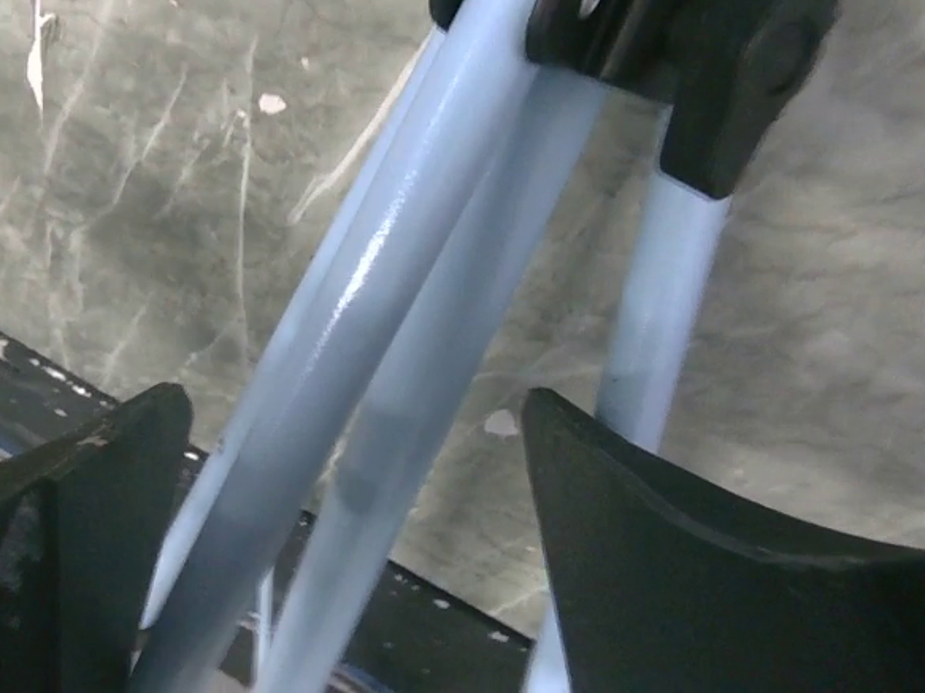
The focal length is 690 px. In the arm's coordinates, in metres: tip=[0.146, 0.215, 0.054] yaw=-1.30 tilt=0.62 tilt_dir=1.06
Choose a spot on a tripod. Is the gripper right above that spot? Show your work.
Tripod: pixel (676, 18)
Where the gripper would land: (352, 395)
Offset right in the picture ≈ 0.054 m
Offset up in the picture ≈ 0.077 m
Picture right, in the arm's axes = (cos(yaw), sin(yaw)) = (cos(-1.30), sin(-1.30)) = (0.267, -0.964)
Picture up, in the arm's axes = (-sin(yaw), cos(yaw)) = (0.964, 0.267)
Move = offset right × picture right + offset up × picture up = 0.054 × (0.267, -0.964) + 0.077 × (0.964, 0.267) = (0.089, -0.031) m
Goal = tip + move = (0.146, 0.215) + (0.089, -0.031) = (0.235, 0.184) m
Distance to move = √(0.089² + (-0.031)²) = 0.094 m
Lined up (within 0.02 m)? 0.094 ≥ 0.02, so no
